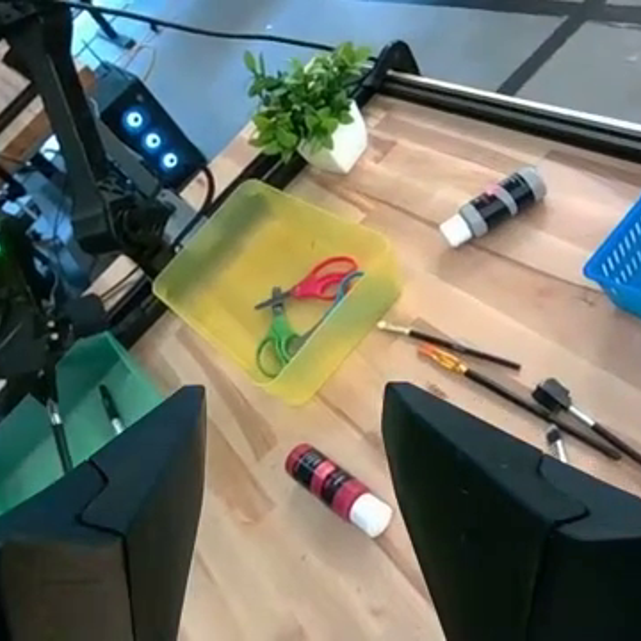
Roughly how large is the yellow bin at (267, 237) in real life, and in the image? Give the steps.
Real span ≈ 20.2 cm
Edges: (223, 349), (339, 217)
Apparent span = √((339 − 223)² + (349 − 217)²) = 176 px
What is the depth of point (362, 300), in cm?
56.0
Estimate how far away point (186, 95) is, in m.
3.090
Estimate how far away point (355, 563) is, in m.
0.464
